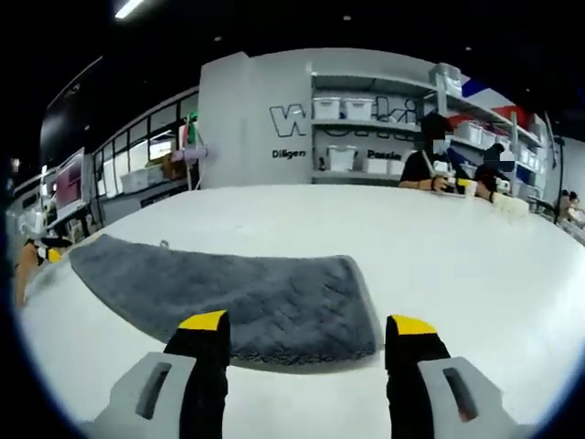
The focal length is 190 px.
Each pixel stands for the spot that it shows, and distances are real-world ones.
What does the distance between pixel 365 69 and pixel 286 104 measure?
1257mm

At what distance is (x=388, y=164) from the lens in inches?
74.94

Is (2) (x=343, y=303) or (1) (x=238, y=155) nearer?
(2) (x=343, y=303)

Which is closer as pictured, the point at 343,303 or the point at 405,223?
the point at 343,303

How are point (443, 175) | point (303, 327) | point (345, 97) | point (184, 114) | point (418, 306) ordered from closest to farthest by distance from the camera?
1. point (303, 327)
2. point (418, 306)
3. point (443, 175)
4. point (345, 97)
5. point (184, 114)

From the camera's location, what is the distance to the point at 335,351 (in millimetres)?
124

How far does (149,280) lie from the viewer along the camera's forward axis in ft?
0.670

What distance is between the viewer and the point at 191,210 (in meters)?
0.586

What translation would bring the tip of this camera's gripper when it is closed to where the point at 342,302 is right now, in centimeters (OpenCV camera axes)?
(2.5, 1.5, 4.5)

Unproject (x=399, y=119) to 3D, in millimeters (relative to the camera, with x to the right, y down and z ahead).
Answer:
(1317, -1503, 2114)

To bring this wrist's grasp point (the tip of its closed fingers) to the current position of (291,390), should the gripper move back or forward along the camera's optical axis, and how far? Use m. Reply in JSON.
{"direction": "back", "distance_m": 0.020}

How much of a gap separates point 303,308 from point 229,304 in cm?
7.6

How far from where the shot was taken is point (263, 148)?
249.7 cm

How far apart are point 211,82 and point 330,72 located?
5.981 feet

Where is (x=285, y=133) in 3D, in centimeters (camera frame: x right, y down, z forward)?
(-25.1, -130.2, 240.4)

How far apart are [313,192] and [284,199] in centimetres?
15.0

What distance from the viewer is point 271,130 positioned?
2400 millimetres

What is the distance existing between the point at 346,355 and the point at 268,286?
11.7 centimetres

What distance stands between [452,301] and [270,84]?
2.949m

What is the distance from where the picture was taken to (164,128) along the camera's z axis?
2.974m

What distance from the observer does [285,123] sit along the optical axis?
2352 mm

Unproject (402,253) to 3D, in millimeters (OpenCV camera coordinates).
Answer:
(162, 41, 288)

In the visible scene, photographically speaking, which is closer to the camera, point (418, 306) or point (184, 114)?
point (418, 306)

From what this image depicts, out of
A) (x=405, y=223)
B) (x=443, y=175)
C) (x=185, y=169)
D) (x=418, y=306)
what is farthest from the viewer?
(x=185, y=169)

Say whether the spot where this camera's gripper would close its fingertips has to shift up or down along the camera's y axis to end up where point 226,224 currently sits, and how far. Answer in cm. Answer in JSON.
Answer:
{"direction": "up", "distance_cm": 6.5}

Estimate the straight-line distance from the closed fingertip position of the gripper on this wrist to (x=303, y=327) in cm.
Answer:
4.0

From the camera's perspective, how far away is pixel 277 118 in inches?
91.81
